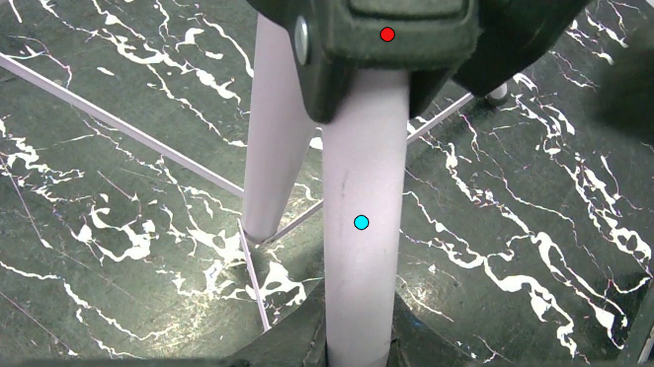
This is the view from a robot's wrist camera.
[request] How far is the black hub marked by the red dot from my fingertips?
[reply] About 11.1 cm
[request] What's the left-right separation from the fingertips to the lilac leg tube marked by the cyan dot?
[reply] Right: 0.2 cm
